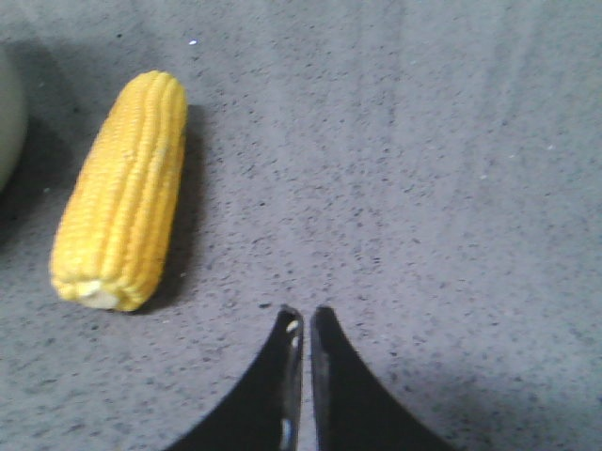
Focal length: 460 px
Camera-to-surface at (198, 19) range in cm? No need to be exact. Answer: 40cm.
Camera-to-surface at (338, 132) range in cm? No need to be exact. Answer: 31cm.
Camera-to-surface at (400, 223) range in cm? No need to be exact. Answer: 26cm.
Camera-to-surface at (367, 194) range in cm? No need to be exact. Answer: 27cm.
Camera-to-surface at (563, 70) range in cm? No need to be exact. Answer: 33cm.
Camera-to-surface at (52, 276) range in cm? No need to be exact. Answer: 25cm.
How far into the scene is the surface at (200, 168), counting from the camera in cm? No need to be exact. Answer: 29cm.
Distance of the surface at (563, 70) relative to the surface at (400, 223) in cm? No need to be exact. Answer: 18cm.
